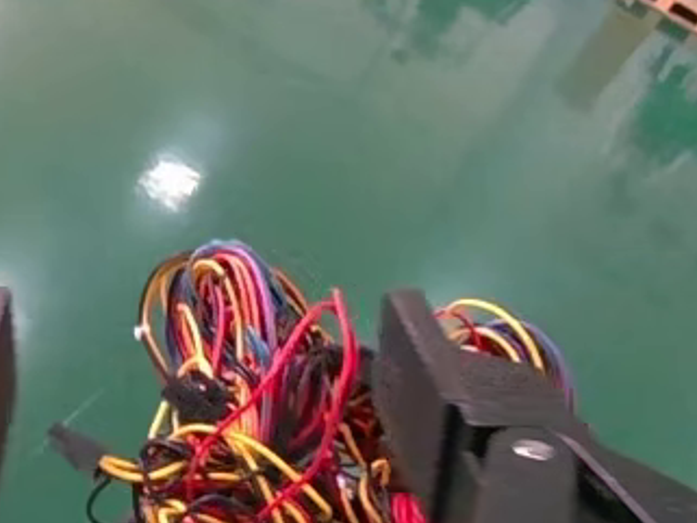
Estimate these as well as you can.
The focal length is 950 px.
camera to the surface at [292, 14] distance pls 3.95 m
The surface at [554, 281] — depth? 3.24 m
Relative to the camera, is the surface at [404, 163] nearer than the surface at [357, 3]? Yes
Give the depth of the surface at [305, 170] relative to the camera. 3.00 m
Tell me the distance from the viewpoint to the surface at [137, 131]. 2.70 m
